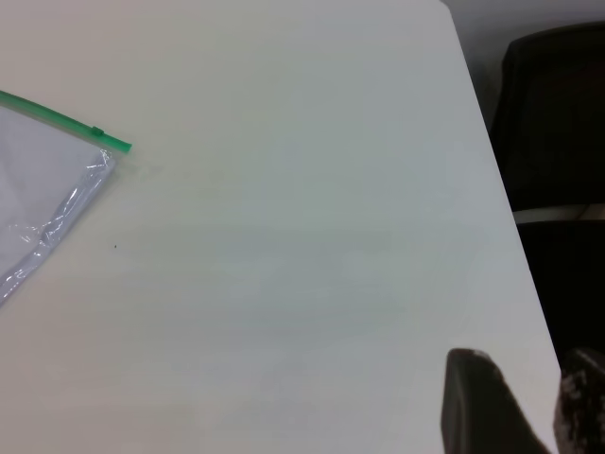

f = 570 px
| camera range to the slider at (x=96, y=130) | 575 mm. |
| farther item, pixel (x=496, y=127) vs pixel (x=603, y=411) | Pixel (x=496, y=127). |
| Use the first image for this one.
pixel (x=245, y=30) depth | 679 mm. |
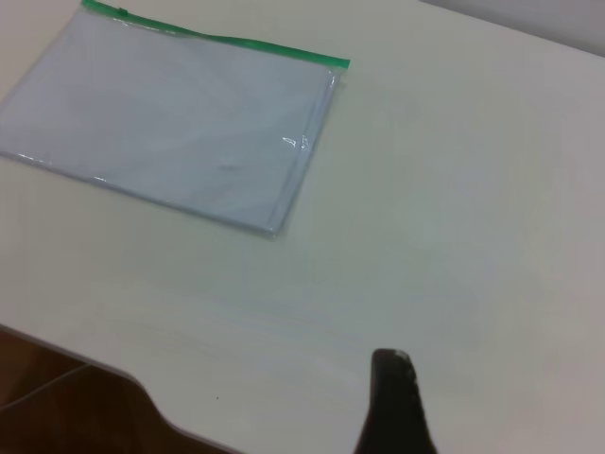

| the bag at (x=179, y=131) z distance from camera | 585 mm. |
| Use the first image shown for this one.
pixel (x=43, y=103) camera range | 596 mm. |
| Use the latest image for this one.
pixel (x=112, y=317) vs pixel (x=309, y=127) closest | Pixel (x=112, y=317). |
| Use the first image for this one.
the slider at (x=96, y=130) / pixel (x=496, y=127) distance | 599 mm. |
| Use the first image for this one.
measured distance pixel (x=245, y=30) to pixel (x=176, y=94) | 128 mm. |
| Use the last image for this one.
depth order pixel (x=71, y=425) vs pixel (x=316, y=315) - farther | Pixel (x=71, y=425). |
